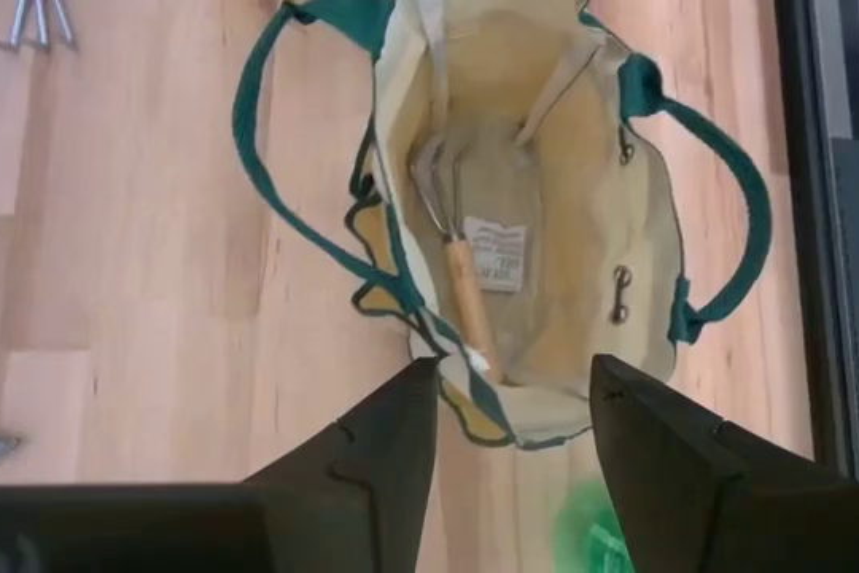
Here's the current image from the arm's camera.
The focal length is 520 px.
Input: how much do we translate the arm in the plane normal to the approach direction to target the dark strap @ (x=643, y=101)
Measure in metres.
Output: 0.06 metres to the right / 0.05 metres up
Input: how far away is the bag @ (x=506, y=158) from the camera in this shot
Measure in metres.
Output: Approximately 0.35 metres
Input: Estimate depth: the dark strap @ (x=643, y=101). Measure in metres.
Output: Approximately 0.22 metres
